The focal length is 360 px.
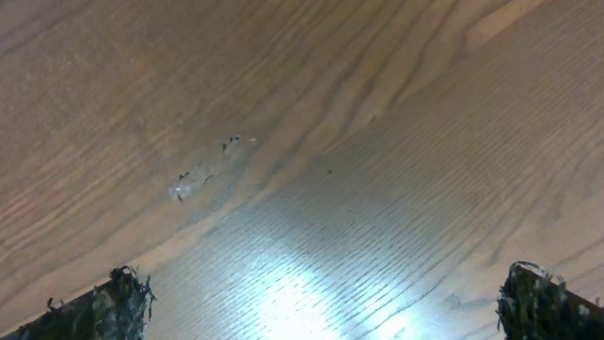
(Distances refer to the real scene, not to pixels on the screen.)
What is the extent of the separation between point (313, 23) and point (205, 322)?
0.27 metres

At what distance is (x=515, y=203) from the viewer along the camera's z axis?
1.066 ft

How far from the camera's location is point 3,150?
0.902 ft

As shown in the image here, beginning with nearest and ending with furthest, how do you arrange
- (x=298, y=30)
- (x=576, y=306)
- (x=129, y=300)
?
(x=576, y=306)
(x=129, y=300)
(x=298, y=30)

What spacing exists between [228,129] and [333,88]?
0.09 meters

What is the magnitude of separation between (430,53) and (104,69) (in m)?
0.25

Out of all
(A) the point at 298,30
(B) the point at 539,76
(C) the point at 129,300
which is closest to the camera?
(C) the point at 129,300

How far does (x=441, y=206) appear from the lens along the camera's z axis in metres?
0.32

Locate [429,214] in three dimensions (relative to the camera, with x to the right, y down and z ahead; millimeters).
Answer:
(115, 40, 318)

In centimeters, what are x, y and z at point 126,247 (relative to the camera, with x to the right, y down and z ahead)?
(-14.3, 6.4, 29.7)

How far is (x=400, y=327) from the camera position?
336mm

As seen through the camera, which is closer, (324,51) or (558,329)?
(558,329)

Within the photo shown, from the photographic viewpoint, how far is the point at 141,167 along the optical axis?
0.29 meters

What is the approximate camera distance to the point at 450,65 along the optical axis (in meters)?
0.30

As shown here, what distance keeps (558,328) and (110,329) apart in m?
0.10

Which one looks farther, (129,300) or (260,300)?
(260,300)

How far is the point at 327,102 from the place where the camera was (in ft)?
0.96

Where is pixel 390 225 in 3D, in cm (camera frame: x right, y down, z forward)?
(7.9, 4.9, 31.6)

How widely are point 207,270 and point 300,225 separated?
3.47 inches

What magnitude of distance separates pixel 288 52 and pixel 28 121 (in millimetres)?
202

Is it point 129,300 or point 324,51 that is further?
point 324,51

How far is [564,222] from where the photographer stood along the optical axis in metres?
0.33

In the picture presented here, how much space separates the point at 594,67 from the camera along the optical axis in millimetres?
309
